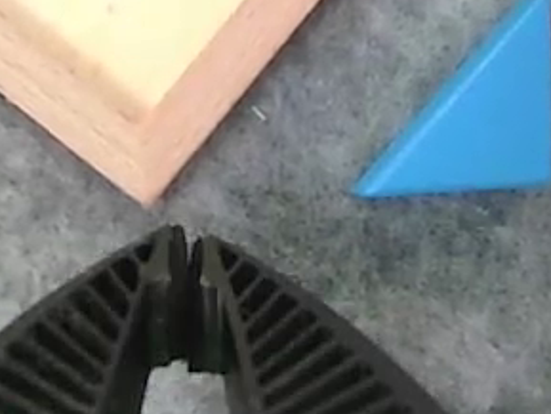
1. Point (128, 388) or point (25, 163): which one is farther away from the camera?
point (25, 163)
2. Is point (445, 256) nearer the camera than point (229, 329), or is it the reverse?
point (229, 329)
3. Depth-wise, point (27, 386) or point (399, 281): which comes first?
point (27, 386)
